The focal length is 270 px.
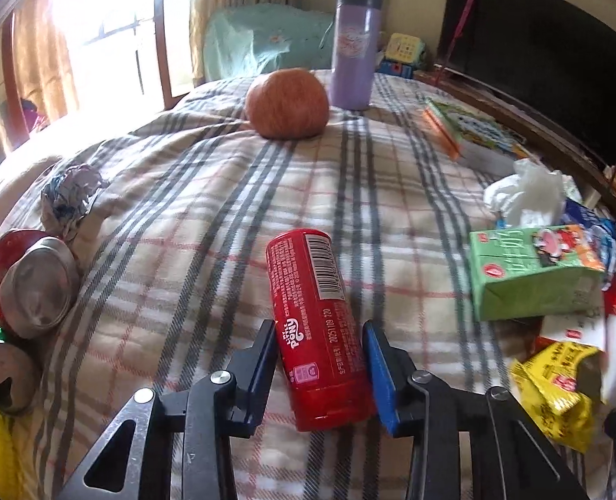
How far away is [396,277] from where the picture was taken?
14.3 centimetres

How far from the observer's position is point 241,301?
0.128 meters

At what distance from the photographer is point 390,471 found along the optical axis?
78 mm

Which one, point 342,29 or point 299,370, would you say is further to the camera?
point 342,29

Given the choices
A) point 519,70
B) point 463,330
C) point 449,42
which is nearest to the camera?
point 463,330

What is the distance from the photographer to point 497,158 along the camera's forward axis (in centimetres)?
22.4

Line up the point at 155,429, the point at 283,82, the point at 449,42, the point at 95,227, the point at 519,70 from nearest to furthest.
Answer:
the point at 155,429 < the point at 95,227 < the point at 283,82 < the point at 519,70 < the point at 449,42

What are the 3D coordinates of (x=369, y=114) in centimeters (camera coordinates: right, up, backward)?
(8.0, 18.1, -32.4)

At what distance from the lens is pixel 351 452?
8.4cm

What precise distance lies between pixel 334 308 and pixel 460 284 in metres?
0.086

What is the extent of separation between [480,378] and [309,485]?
9.3 cm

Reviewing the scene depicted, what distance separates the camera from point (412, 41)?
3.371 feet

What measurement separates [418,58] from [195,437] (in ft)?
5.078

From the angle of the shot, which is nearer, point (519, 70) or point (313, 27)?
point (519, 70)

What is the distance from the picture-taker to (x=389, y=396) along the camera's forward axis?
0.227 ft

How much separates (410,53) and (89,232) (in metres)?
1.507

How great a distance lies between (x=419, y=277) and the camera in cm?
14.3

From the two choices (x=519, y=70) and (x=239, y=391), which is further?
(x=519, y=70)

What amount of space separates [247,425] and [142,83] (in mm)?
2224

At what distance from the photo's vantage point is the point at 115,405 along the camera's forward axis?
0.085 meters

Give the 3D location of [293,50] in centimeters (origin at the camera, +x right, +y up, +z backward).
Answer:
(-9.1, 104.1, -113.8)

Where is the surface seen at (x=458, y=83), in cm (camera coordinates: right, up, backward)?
(72.5, 83.4, -100.8)

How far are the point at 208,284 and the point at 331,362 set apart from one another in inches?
2.97
